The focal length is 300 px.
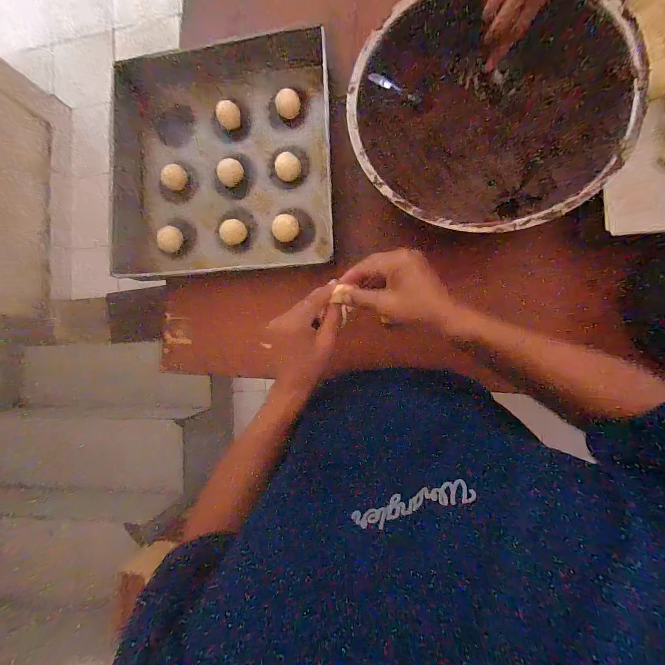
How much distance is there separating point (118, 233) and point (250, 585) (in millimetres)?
596

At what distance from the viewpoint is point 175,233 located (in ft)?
1.878

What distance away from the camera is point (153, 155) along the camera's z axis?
58.3 cm

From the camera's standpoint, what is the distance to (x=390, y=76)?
44.4 cm

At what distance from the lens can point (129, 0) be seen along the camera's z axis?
60.87 inches

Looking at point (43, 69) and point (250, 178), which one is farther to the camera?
point (43, 69)

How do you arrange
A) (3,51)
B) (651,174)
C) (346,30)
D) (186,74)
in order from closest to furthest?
(651,174) → (186,74) → (346,30) → (3,51)

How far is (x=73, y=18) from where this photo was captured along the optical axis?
1.578 meters

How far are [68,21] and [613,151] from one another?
8.408 feet

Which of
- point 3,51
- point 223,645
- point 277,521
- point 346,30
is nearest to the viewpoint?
point 223,645

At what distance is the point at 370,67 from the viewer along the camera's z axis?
437 millimetres

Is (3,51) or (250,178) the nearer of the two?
(250,178)

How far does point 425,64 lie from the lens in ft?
1.415

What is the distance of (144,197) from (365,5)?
1.912 ft

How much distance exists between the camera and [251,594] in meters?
0.263

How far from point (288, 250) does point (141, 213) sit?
295mm

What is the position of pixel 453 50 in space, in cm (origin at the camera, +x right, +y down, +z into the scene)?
(17.0, -39.3, 41.6)

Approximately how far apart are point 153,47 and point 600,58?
217.3 centimetres

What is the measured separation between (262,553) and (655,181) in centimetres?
75.5

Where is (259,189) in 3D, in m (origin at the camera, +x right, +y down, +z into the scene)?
(-0.140, -0.273, 0.570)

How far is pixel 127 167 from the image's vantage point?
56.4cm

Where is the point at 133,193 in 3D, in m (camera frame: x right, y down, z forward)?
(-0.379, -0.265, 0.569)

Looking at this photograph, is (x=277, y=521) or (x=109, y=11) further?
(x=109, y=11)
